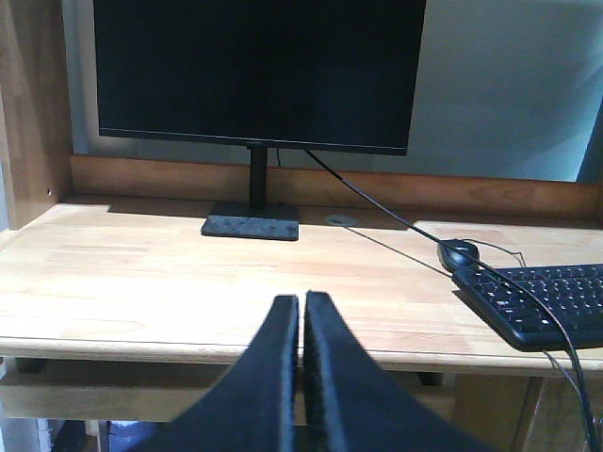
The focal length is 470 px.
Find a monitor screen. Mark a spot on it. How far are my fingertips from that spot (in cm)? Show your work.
Where the fingertips would meet: at (305, 327), depth ≈ 12.0 cm
Monitor screen: at (254, 71), depth ≈ 79.9 cm
Ahead = object depth − fingertip depth = 79.9 − 12.0 = 67.9 cm
Right of the fingertips ≈ -8.6 cm
Down from the fingertips ≈ -27.1 cm
Straight-line distance = √(ahead² + right² + down²) = √(67.9² + (-8.6)² + (-27.1)²) = 73.6 cm
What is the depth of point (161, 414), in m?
0.57
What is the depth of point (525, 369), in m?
0.54
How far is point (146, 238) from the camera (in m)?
0.81
